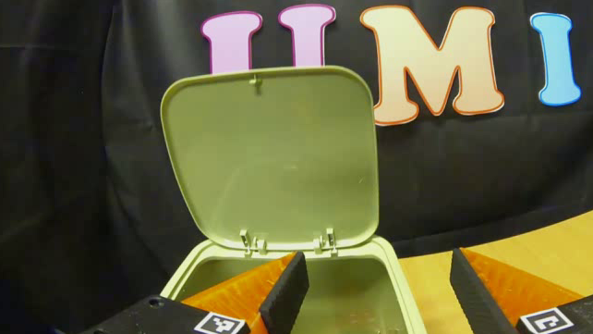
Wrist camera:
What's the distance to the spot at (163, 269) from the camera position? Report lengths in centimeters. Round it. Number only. 85
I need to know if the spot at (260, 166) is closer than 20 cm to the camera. No
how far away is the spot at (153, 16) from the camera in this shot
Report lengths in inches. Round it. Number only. 23
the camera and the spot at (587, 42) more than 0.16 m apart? Yes
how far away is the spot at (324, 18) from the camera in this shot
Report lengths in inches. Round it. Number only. 21
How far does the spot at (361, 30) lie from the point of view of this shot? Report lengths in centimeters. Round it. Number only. 53
